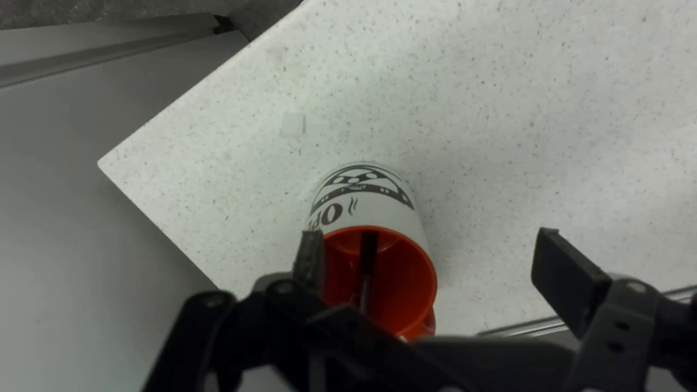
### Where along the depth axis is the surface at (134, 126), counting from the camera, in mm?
489mm.

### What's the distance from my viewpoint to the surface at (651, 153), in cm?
28.6cm.

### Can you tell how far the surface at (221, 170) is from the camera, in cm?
30.4cm.

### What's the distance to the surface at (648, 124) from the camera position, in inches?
10.9in.

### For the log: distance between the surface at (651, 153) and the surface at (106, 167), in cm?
40.4cm.

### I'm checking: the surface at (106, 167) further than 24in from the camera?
No.

